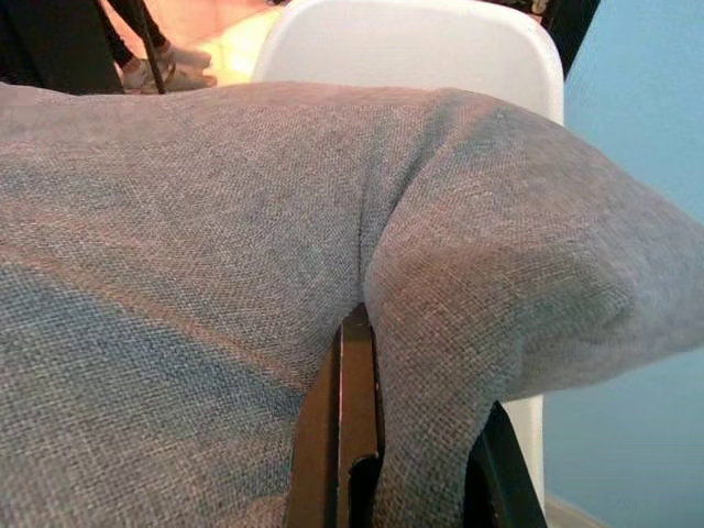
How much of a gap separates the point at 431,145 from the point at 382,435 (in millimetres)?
80

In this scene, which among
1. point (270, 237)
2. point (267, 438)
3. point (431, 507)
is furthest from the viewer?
point (270, 237)

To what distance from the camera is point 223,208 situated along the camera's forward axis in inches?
4.30

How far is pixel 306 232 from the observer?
0.111 meters

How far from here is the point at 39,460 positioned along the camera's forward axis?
0.233ft

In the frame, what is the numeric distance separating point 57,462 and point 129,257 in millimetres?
41

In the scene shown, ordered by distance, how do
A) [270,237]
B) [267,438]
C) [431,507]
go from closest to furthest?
[431,507] < [267,438] < [270,237]

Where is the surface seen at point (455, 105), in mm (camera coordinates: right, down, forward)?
(30, -45, 130)

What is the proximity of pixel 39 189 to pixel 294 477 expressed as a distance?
9.0 centimetres

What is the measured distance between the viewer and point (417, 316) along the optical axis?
71 millimetres

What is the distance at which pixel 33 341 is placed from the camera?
78 mm

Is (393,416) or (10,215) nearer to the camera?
(393,416)

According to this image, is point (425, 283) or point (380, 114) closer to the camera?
point (425, 283)

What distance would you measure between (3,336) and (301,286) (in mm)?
57

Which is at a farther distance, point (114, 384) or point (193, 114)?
point (193, 114)

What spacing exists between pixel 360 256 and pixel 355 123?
1.70 inches

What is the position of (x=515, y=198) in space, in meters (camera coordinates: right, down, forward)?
(0.035, -0.013, 0.098)

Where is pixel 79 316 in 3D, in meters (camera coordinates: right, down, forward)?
(-0.050, 0.011, 0.082)

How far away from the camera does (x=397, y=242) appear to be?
92 millimetres

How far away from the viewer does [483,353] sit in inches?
2.51

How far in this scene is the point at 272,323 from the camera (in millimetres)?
98

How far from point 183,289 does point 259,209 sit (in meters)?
0.029

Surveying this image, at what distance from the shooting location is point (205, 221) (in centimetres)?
10.6
